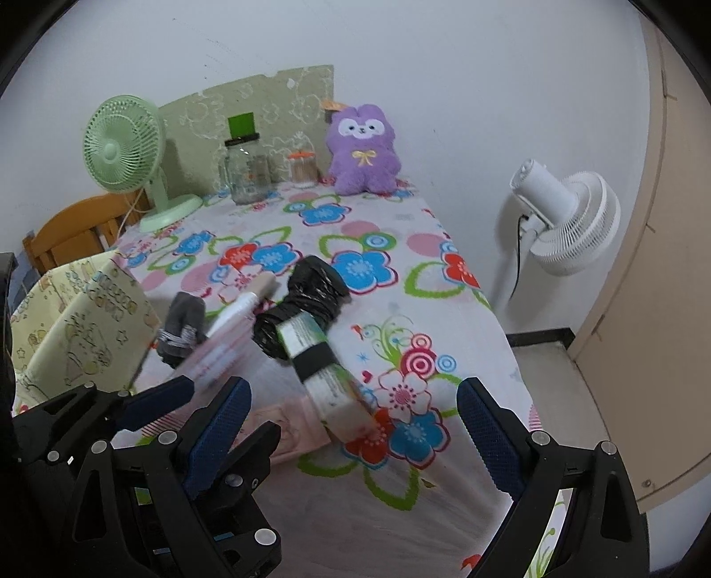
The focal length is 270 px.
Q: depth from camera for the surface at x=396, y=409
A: 6.8 inches
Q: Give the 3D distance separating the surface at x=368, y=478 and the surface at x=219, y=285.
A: 10.1 inches
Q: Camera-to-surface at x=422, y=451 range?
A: 5.9 inches
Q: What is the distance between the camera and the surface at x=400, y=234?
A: 14.1 inches
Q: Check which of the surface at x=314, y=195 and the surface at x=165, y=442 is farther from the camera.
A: The surface at x=314, y=195
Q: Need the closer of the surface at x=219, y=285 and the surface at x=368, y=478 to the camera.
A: The surface at x=368, y=478
